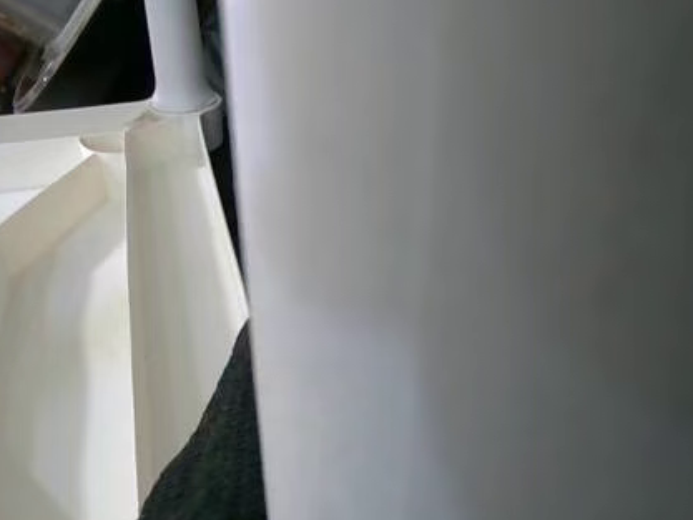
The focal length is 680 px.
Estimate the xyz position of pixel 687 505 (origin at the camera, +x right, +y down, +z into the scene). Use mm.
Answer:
(31, 22, 60)

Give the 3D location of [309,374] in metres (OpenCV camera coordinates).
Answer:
(-0.003, 0.011, 0.066)

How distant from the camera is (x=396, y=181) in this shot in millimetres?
71

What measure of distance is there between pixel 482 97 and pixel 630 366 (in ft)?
0.081

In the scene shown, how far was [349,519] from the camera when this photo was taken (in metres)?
0.064

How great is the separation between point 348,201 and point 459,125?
14 mm

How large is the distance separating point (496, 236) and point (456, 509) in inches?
1.04

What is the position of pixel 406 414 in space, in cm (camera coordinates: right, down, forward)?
(0.5, 1.3, 5.9)

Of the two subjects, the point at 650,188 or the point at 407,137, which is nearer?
the point at 650,188

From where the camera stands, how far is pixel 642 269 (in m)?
0.050

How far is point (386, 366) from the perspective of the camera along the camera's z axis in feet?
0.243

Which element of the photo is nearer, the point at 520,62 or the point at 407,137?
the point at 520,62

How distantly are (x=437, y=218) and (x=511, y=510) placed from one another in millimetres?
29

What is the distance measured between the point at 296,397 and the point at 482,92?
0.117 ft

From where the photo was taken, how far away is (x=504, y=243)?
0.069m

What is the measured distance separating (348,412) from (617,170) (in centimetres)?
3.1

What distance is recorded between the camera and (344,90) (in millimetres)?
60

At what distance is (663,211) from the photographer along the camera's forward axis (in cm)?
4.9

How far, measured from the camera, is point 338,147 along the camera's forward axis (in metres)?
0.066

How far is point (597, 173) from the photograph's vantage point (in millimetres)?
48
